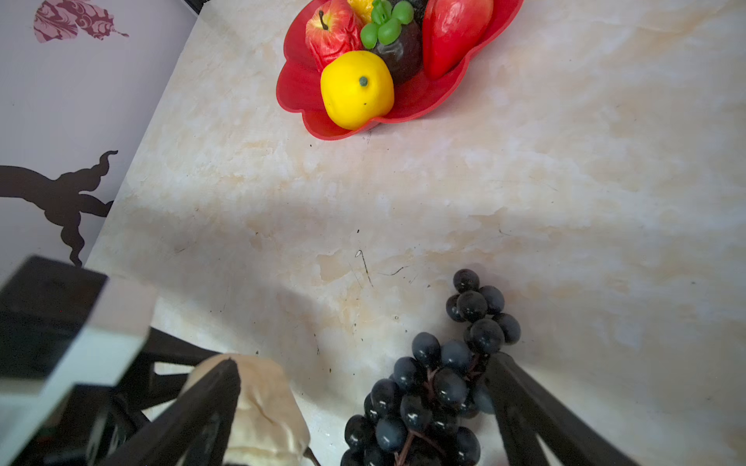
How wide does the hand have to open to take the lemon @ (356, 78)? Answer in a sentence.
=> The true width of the lemon @ (356, 78) is 60 mm.
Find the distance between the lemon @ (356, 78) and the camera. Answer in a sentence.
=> From the viewpoint of this photo, the lemon @ (356, 78) is 211 mm away.
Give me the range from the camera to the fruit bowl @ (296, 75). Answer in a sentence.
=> The camera sees the fruit bowl @ (296, 75) at a depth of 308 mm.
